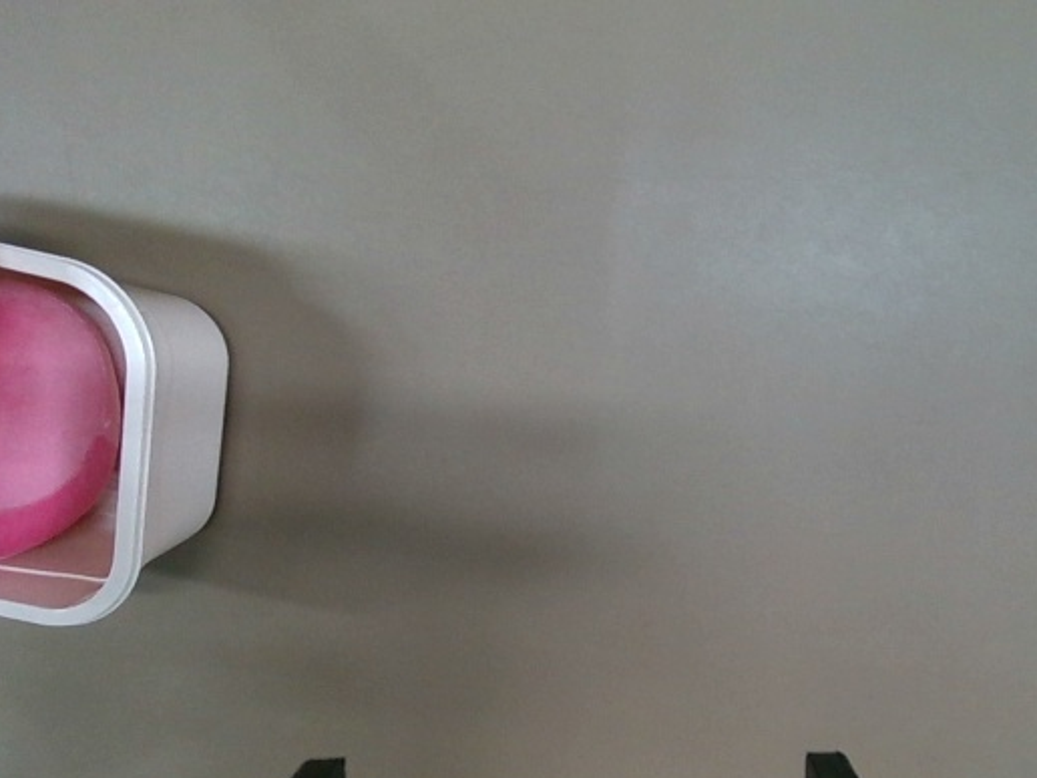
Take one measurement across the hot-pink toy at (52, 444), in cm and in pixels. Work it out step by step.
Real span: about 16.9 cm
Opposite edges: (52, 292), (52, 537)
Span in pixels = 537 - 292 = 245 px
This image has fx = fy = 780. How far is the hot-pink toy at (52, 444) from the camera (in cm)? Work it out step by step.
Depth = focal length * real span / span in pixels = 780 * 16.9 / 245 = 53.8 cm
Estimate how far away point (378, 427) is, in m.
0.613
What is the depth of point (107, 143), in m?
0.582
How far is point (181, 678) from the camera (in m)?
0.673
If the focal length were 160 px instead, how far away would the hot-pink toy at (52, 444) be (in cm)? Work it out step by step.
Depth = focal length * real span / span in pixels = 160 * 16.9 / 245 = 11.0 cm
